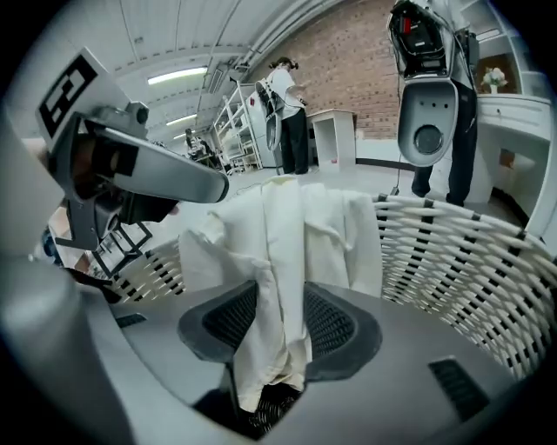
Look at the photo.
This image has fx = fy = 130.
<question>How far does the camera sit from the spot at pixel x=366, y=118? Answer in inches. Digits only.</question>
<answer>51.7</answer>
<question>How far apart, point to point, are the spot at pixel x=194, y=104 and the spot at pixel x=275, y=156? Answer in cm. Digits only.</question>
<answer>454.0</answer>
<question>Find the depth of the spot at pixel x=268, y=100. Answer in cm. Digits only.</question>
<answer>125.9</answer>
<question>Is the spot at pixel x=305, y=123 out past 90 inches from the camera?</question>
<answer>No.</answer>
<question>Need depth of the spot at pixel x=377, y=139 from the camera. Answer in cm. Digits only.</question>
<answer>134.8</answer>
